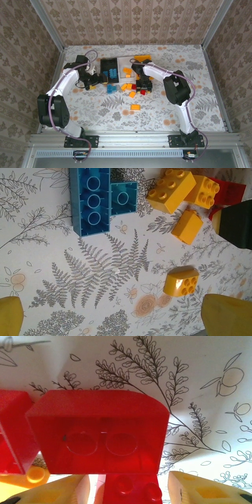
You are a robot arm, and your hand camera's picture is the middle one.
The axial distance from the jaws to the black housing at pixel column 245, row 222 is 15.0 centimeters.
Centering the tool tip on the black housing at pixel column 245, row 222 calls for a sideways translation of 16.3 centimeters to the right.
